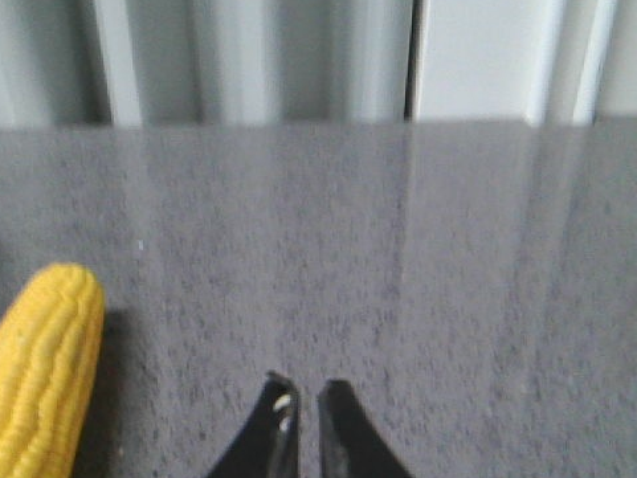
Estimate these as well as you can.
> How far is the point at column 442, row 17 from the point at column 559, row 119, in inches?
approx 6.5 inches
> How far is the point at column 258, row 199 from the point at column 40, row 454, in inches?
approx 11.8 inches
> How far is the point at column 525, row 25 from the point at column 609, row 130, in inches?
approx 5.3 inches
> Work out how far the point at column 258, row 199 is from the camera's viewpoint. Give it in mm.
Around 503 millimeters.
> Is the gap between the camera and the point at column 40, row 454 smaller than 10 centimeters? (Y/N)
N.
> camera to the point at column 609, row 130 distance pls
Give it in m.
Roughly 0.656 meters.
